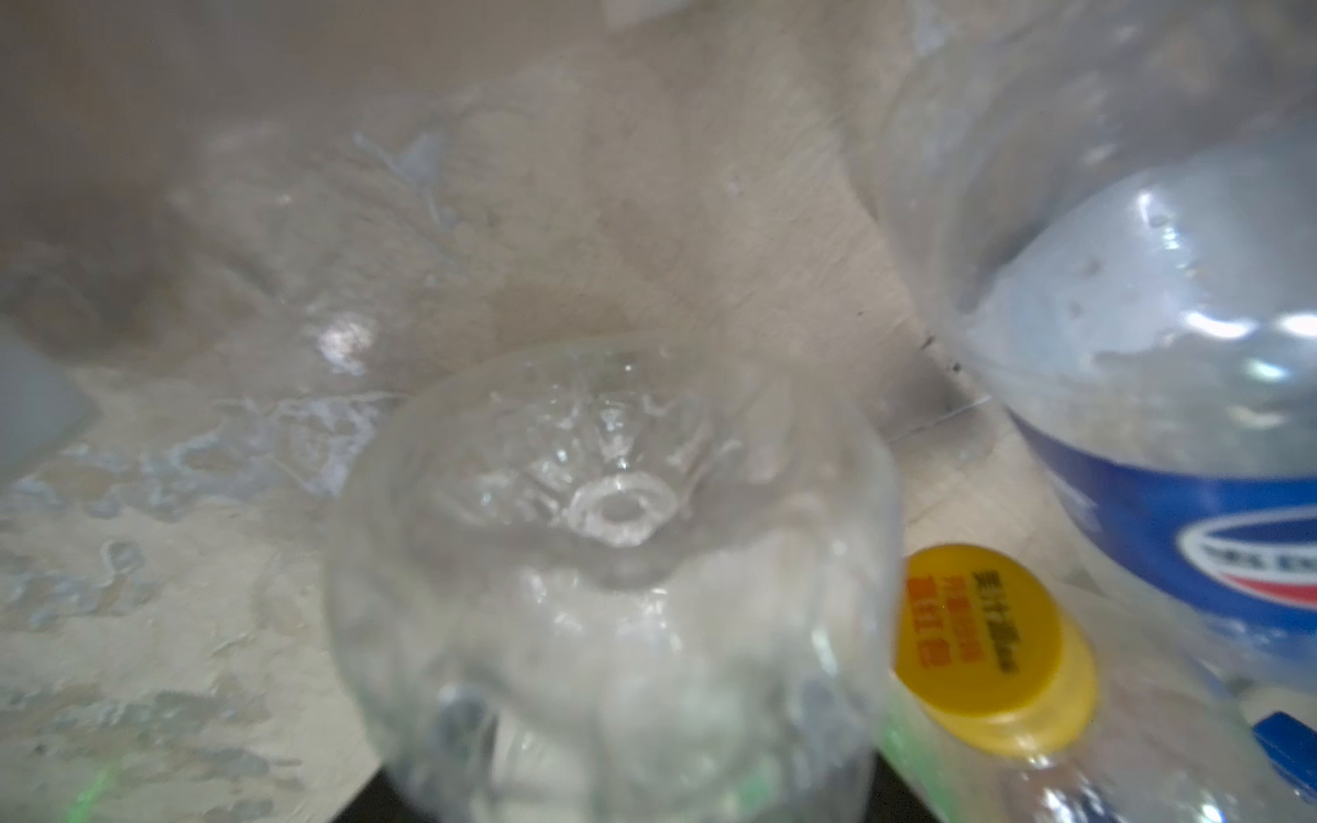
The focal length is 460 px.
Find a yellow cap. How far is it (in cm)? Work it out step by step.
Pixel: (994, 658)
Opposite edges: (923, 705), (1052, 599)
Size in the image = √((1052 − 923)² + (705 − 599)²) = 167 px
Physical size ≈ 2.9 cm
Distance from the camera = focal length × physical size / size in the image = 460 × 2.9 / 167 = 8.0 cm
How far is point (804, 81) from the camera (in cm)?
7.5
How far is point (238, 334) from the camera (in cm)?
7.5
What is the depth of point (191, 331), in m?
0.074
